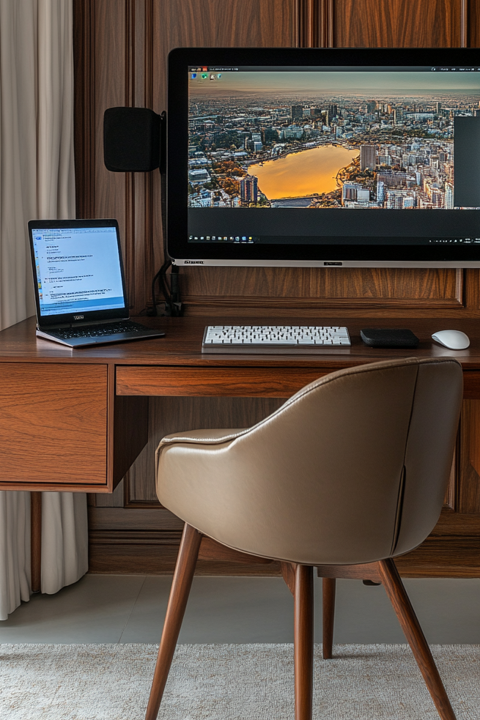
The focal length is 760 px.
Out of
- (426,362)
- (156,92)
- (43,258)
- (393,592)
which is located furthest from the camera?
(156,92)

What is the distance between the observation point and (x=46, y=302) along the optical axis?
1.99 m

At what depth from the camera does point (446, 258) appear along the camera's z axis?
2.30 m

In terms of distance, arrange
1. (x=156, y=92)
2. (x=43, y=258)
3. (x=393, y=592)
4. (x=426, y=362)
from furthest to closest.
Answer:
(x=156, y=92), (x=43, y=258), (x=393, y=592), (x=426, y=362)

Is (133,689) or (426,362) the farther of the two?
(133,689)

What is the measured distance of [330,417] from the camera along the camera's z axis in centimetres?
131

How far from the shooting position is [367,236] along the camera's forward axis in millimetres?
2314

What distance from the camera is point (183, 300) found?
246 centimetres

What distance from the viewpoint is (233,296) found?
8.09 feet

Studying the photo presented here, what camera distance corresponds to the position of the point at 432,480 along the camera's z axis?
146cm

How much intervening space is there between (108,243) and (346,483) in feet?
3.66

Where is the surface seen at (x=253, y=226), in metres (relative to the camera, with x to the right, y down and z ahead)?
(0.04, -0.41, 2.31)

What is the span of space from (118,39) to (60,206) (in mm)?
571

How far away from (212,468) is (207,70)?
1335 mm

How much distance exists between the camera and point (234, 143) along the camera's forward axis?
230 centimetres

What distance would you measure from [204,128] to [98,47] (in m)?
0.45

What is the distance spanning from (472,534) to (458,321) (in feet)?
2.35

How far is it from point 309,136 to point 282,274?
443mm

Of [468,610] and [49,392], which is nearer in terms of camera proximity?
[49,392]

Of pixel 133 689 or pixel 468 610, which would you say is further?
pixel 468 610

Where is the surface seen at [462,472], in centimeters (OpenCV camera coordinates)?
(72, 36, 249)

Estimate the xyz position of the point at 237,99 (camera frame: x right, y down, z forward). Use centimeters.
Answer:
(-1, -79, 227)

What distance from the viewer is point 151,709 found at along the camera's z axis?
5.63 ft
